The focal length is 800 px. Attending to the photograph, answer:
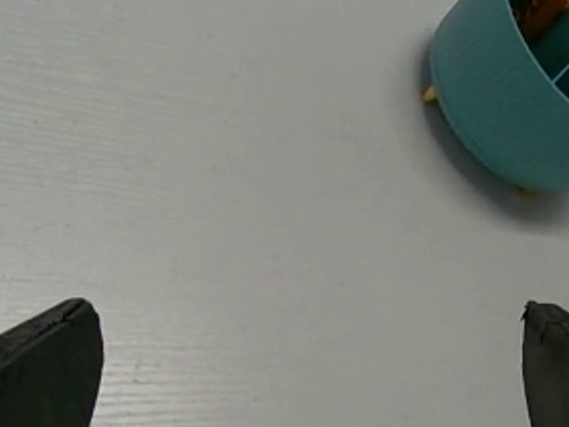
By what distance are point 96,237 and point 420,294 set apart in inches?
7.11

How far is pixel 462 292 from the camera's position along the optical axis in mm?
458

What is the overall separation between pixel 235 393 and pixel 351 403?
0.203 feet

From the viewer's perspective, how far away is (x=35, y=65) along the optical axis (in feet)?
1.309

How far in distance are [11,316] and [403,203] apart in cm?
22.9

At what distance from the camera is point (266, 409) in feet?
1.232

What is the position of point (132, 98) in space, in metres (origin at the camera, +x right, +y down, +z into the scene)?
(-0.077, -0.059, 0.415)

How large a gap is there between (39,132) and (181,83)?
0.083 m

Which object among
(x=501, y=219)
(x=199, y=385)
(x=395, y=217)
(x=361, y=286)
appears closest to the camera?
(x=199, y=385)

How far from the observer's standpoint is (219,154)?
0.424 m

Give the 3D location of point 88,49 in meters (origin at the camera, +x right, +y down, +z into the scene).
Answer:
(-0.100, -0.084, 0.415)

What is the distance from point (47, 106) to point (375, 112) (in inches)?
7.69

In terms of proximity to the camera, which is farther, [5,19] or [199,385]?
[5,19]

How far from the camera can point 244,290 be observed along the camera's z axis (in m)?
0.397

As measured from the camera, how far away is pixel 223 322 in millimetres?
385

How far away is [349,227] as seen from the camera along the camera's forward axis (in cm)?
44.2

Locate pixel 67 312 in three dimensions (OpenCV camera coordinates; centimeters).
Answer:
(-3.7, 1.7, 13.9)

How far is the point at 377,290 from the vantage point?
1.418ft

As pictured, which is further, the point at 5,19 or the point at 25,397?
the point at 5,19

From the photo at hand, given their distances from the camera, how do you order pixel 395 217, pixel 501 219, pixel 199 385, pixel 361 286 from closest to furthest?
pixel 199 385 < pixel 361 286 < pixel 395 217 < pixel 501 219

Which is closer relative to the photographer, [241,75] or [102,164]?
[102,164]

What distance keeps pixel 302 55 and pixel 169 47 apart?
0.084 meters

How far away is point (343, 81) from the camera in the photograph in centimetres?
48.5
